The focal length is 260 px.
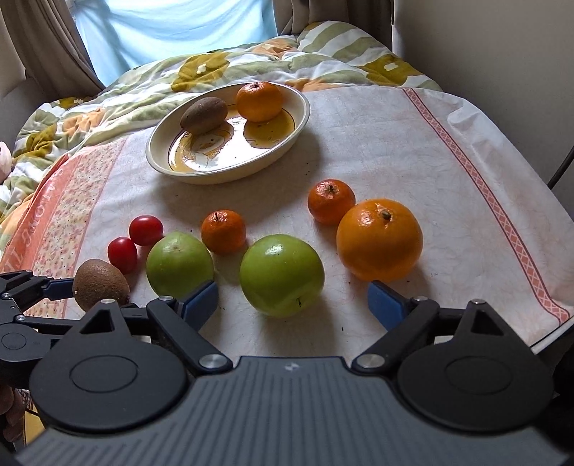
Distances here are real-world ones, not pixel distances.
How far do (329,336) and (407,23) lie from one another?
1.362 m

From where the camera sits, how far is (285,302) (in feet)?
0.373

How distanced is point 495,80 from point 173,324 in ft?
3.194

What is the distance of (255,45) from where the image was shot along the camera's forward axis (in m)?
1.073

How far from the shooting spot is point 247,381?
0.164 ft

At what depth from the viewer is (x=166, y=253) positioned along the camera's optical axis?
17.1cm

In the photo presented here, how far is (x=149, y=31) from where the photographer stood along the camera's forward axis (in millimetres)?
1073

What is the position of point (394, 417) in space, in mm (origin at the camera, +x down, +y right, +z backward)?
(37, 20, -37)

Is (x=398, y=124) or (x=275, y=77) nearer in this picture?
(x=398, y=124)

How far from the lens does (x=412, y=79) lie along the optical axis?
0.648 meters

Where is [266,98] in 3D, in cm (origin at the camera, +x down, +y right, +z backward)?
(-14.2, -2.8, -28.9)

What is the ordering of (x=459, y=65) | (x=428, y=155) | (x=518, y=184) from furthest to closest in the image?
(x=459, y=65), (x=428, y=155), (x=518, y=184)

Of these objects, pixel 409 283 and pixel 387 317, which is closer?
pixel 387 317

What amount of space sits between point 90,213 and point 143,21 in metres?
1.454

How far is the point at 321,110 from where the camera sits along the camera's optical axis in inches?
13.09

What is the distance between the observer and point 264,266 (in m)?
0.118

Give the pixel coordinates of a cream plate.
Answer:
(298, 118)

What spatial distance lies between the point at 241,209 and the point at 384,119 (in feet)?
0.696
